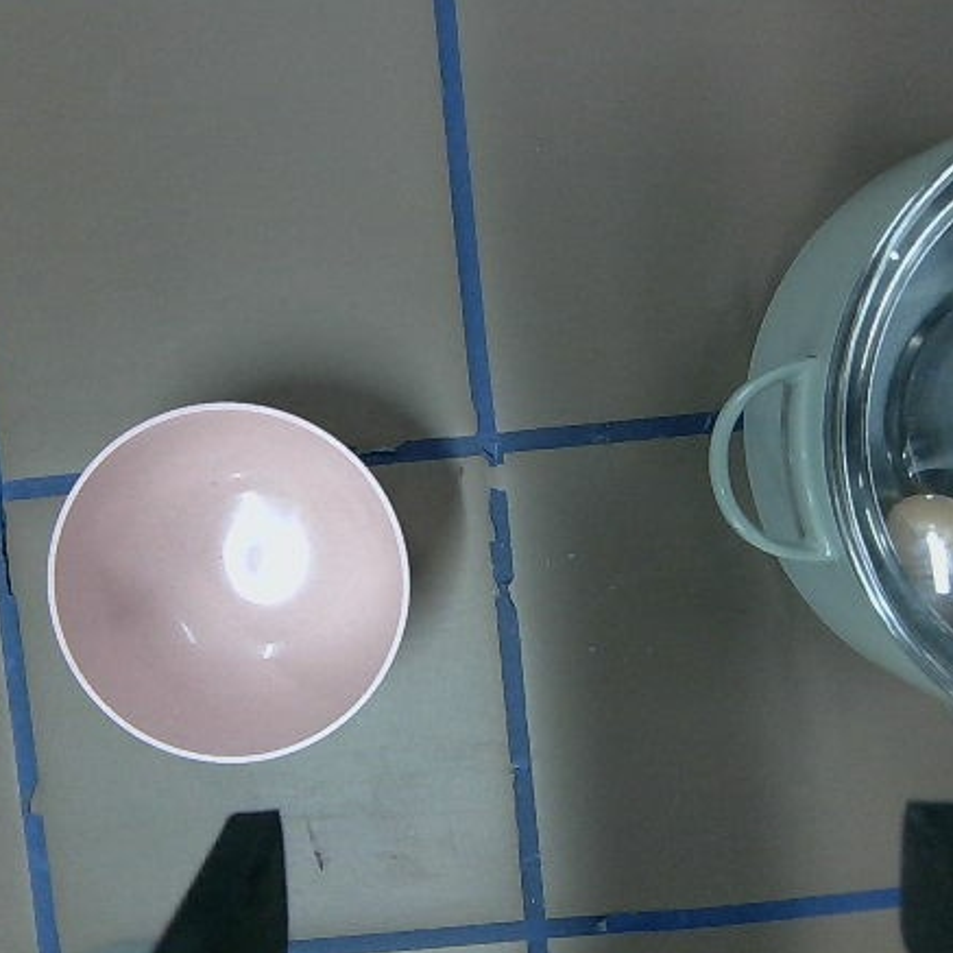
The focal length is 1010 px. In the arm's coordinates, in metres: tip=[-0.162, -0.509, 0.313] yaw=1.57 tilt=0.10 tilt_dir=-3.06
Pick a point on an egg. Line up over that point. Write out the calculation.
Egg: pixel (949, 552)
Going straight down, the gripper lands at: (545, 579)
Offset right in the picture ~ 0.156 m
Offset up in the picture ~ 0.018 m
Picture right, in the arm's axes = (cos(yaw), sin(yaw)) = (cos(1.57), sin(1.57)) = (0.001, 1.000)
Picture up, in the arm's axes = (-sin(yaw), cos(yaw)) = (-1.000, 0.001)
Move = offset right * picture right + offset up * picture up = 0.156 * (0.001, 1.000) + 0.018 * (-1.000, 0.001) = (-0.018, 0.156) m
New position = tip + move = (-0.162, -0.509) + (-0.018, 0.156) = (-0.180, -0.353) m
Distance to move = sqrt((-0.018)**2 + 0.156**2) = 0.157 m
Lined up before the move (within 0.02 m)? 0.157 >= 0.02, so no
